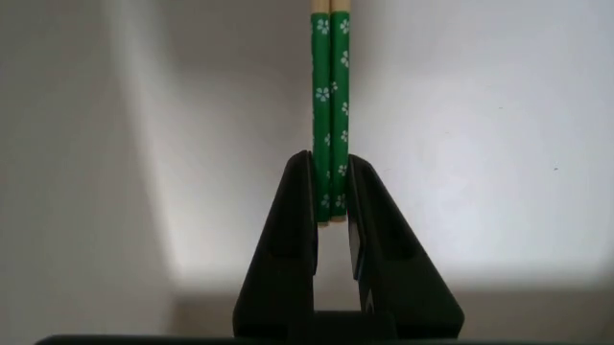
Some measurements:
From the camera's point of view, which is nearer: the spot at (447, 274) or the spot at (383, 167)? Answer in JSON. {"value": "spot at (383, 167)"}
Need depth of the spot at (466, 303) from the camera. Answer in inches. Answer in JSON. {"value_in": 9.0}
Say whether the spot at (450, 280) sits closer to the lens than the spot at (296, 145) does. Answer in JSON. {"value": false}
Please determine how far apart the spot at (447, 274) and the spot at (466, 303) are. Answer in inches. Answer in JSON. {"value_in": 1.3}
